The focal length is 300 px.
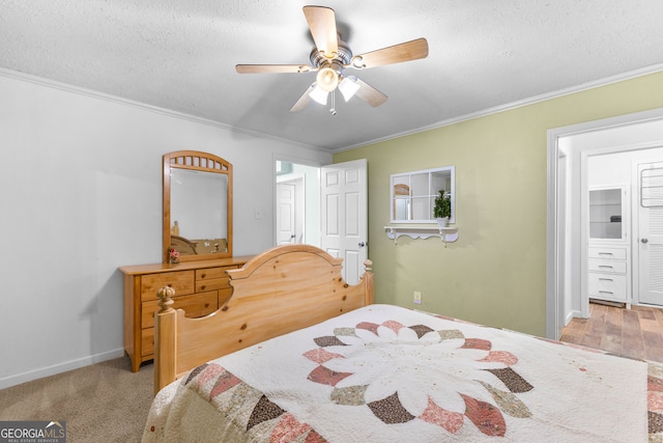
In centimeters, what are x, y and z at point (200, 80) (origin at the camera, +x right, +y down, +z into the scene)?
(-100, -108, 229)

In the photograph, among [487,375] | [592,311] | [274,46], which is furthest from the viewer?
[592,311]

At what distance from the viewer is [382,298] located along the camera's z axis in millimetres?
3797

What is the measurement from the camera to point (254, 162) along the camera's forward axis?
11.7 feet

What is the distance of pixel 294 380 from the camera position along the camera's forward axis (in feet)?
3.47

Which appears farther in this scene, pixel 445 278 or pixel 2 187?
pixel 445 278

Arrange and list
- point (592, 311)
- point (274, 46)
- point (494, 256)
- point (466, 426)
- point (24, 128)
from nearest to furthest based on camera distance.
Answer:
1. point (466, 426)
2. point (274, 46)
3. point (24, 128)
4. point (494, 256)
5. point (592, 311)

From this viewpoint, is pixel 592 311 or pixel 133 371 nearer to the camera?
pixel 133 371

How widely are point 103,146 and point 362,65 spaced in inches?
91.9

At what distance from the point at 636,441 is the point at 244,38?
232cm

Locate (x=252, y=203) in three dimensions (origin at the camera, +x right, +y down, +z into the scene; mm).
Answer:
(-935, -208, 3529)

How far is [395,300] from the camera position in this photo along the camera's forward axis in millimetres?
3658

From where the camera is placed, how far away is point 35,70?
2145 mm

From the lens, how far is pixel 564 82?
2320 millimetres

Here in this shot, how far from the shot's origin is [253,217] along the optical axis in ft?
11.6

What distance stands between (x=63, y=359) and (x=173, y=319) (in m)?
1.91

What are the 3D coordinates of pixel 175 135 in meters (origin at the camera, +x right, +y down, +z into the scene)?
(-1.55, -0.85, 2.96)

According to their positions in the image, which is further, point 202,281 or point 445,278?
point 445,278

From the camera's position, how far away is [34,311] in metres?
2.25

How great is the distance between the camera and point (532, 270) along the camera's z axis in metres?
2.64

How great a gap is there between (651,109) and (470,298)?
6.57 ft

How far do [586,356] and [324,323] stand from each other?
118 cm

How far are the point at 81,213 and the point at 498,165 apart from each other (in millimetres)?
3696
